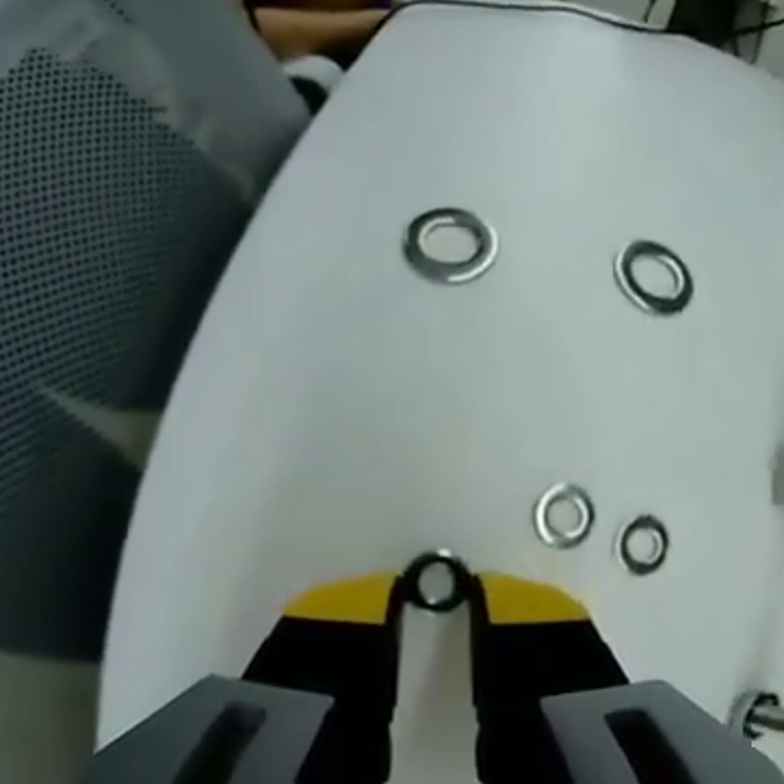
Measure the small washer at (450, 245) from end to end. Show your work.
Physical span: about 3.5 cm
Edge pixels: (406, 245), (497, 245)
Span in pixels = 497 - 406 = 91 px
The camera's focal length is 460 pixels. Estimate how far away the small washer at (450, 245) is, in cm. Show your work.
Distance from the camera = focal length * physical span / span in pixels = 460 * 3.5 / 91 = 17.7 cm
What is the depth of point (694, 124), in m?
0.217
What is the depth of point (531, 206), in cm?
18.1
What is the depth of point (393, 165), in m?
0.193
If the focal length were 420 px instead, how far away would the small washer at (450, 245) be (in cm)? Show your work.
Distance from the camera = focal length * physical span / span in pixels = 420 * 3.5 / 91 = 16.2 cm
